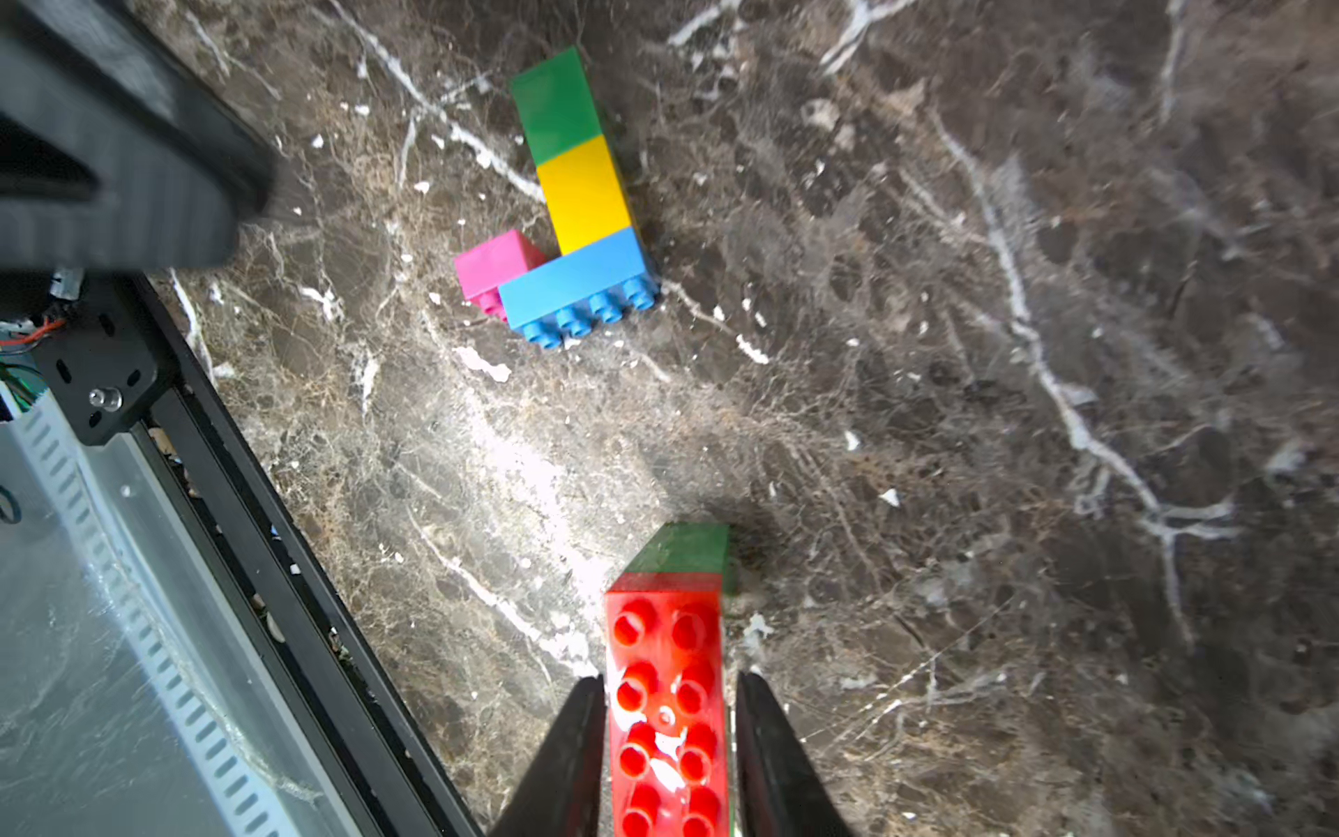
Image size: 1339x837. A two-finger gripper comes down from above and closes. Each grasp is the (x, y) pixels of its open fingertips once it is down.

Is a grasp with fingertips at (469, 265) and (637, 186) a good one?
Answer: Yes

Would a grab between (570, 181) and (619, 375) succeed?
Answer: No

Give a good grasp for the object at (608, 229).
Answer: [[536, 212], [656, 181]]

